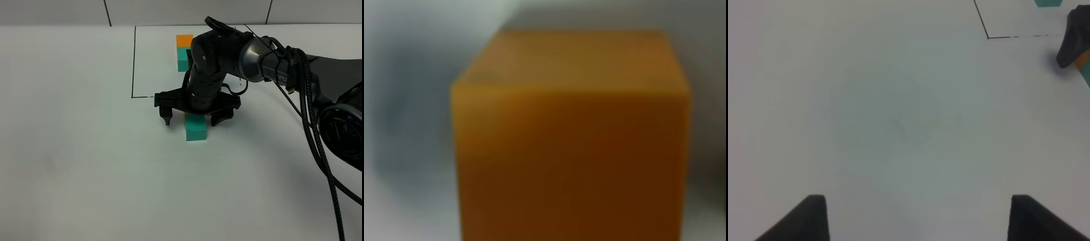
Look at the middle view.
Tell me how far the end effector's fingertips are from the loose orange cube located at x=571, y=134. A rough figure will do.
4 centimeters

